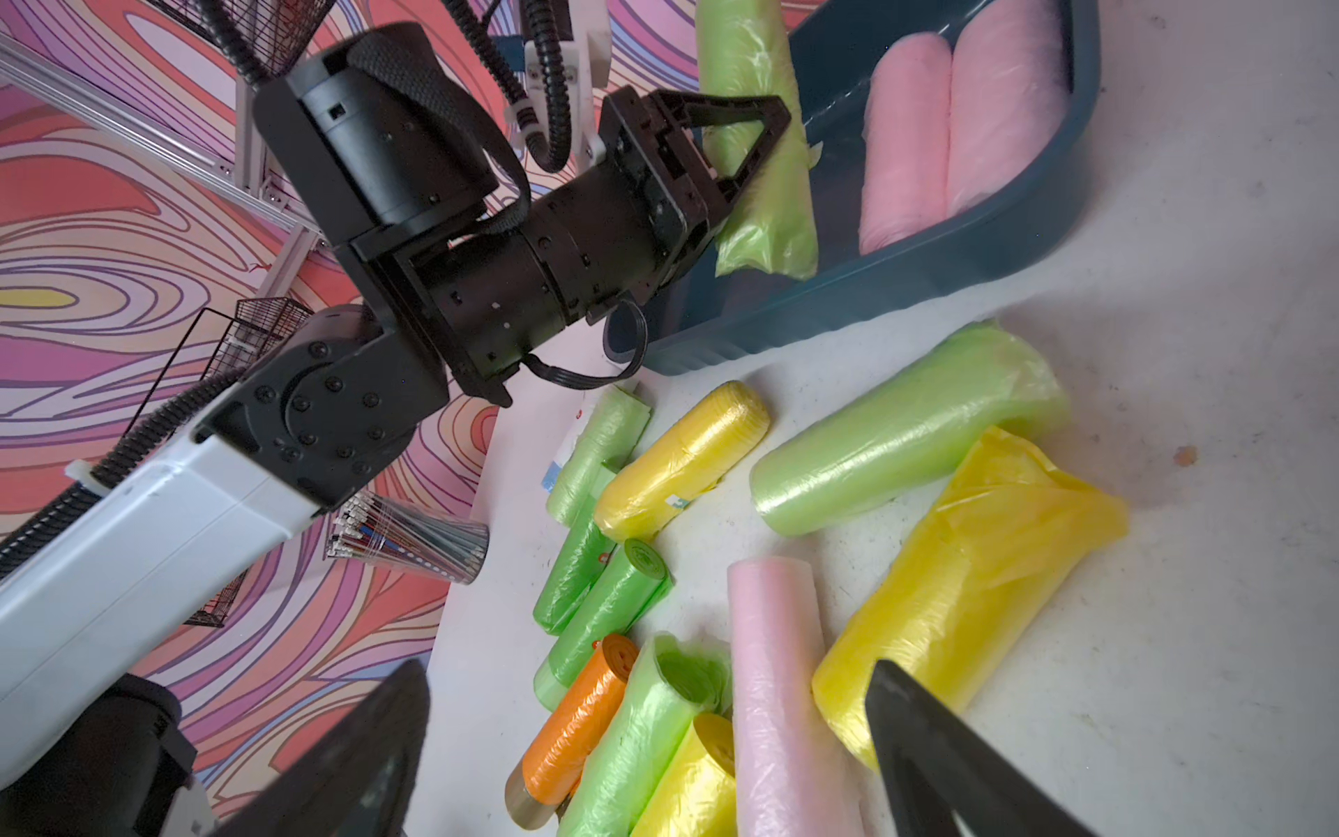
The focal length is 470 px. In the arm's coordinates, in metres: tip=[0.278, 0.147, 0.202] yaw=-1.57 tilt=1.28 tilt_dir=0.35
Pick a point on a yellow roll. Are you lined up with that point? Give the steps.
Yellow roll: at (1015, 518)
Going straight down, the gripper lands at: (987, 753)
Gap right in the image ≈ 0.051 m
Gap up in the image ≈ 0.065 m
Image right, in the arm's axes = (cos(yaw), sin(yaw)) = (cos(-1.57), sin(-1.57)) = (0.001, -1.000)
Image up, in the arm's axes = (-sin(yaw), cos(yaw)) = (1.000, 0.001)
Move = gap right * image right + gap up * image up = 0.051 * (0.001, -1.000) + 0.065 * (1.000, 0.001) = (0.065, -0.051) m
Target = tip + move = (0.278, 0.147) + (0.065, -0.051) = (0.343, 0.096) m
Distance to move = sqrt(0.065^2 + (-0.051)^2) = 0.083 m
Lined up (within 0.02 m)? 0.083 >= 0.02, so no
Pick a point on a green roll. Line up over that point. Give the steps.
Green roll: at (899, 437)
Going straight down, the gripper lands at: (987, 753)
Gap right in the image ≈ 0.021 m, after correcting for the viewing angle (in raw pixels, the point is left of the landing spot)
Gap up in the image ≈ 0.119 m
Image right, in the arm's axes = (cos(yaw), sin(yaw)) = (cos(-1.57), sin(-1.57)) = (0.001, -1.000)
Image up, in the arm's axes = (-sin(yaw), cos(yaw)) = (1.000, 0.001)
Move = gap right * image right + gap up * image up = 0.021 * (0.001, -1.000) + 0.119 * (1.000, 0.001) = (0.119, -0.021) m
Target = tip + move = (0.278, 0.147) + (0.119, -0.021) = (0.397, 0.126) m
Distance to move = sqrt(0.119^2 + (-0.021)^2) = 0.121 m
Lined up to begin with (within 0.02 m)? 0.121 >= 0.02, so no
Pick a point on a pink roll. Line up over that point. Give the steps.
Pink roll: at (792, 762)
Going straight down, the gripper lands at: (987, 753)
Gap right in the image ≈ -0.072 m
Gap up in the image ≈ -0.002 m
Image right, in the arm's axes = (cos(yaw), sin(yaw)) = (cos(-1.57), sin(-1.57)) = (0.001, -1.000)
Image up, in the arm's axes = (-sin(yaw), cos(yaw)) = (1.000, 0.001)
Move = gap right * image right + gap up * image up = -0.072 * (0.001, -1.000) + (-0.002) * (1.000, 0.001) = (-0.002, 0.072) m
Target = tip + move = (0.278, 0.147) + (-0.002, 0.072) = (0.276, 0.219) m
Distance to move = sqrt((-0.002)^2 + 0.072^2) = 0.072 m
Lined up to begin with (within 0.02 m)? 0.072 >= 0.02, so no
